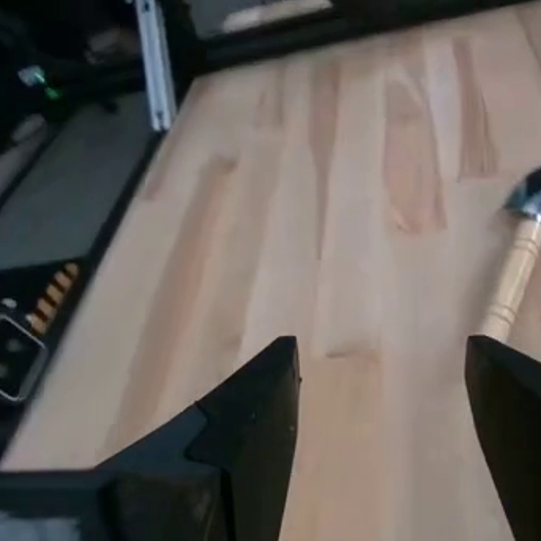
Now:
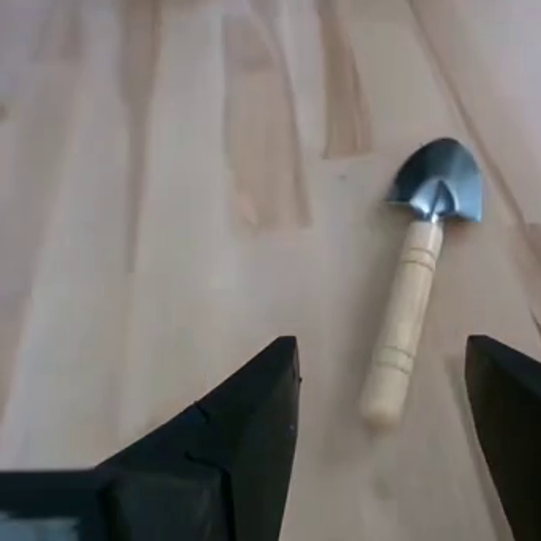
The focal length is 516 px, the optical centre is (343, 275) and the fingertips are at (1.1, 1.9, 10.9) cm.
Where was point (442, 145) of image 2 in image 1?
out of view
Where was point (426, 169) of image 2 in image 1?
[536, 184]
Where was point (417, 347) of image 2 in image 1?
[518, 308]
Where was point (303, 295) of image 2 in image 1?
[436, 276]
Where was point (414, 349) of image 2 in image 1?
[515, 308]
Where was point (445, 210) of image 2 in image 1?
out of view
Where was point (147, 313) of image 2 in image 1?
[328, 289]
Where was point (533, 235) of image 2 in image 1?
out of view
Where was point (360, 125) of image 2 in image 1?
[487, 155]
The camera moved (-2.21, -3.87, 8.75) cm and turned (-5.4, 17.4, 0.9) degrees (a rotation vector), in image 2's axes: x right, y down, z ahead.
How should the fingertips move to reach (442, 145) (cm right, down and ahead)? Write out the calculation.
Same point in image 1: out of view, so can't triangulate
Estimated depth ≈ 27.1 cm
Right of the camera = (x - centre x) × depth / focal length = (442 - 343) × 27.1 / 516 = 5.2 cm
Down from the camera = (y - centre y) × depth / focal length = (145 - 275) × 27.1 / 516 = -6.8 cm
Offset = (right, down, depth) - fingertips = (5.2, -6.8, 27.1) - (1.1, 1.9, 10.9) = (4.1, -8.7, 16.2) cm
Between the fingers? no
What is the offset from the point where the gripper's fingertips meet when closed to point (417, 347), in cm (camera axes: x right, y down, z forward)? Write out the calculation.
Same point in image 1: (518, 308)
Lens distortion: small
Corrected for the turn = (518, 308) rotated by (5.4, -17.4, -0.9) degrees = (355, 257)
Parallax in y = 257 - 347 = -90 px
Pixels from centre = 257 - 275 = -18 px
Depth = (focal length × move down - pixels from centre × move ahead) / parallax = (516 × (-3.87) - (-18) × 8.75) / (-90) = (-1996.92 - (-157.5)) / (-90) = -1839.42 / (-90) = 20.4 cm
Right of the camera = (x - centre x) × depth / focal length = (417 - 343) × 20.4 / 516 = 2.9 cm
Down from the camera = (y - centre y) × depth / focal length = (347 - 275) × 20.4 / 516 = 2.8 cm
Offset = (right, down, depth) - fingertips = (2.9, 2.8, 20.4) - (1.1, 1.9, 10.9) = (1.8, 0.9, 9.5) cm
Between the fingers? no
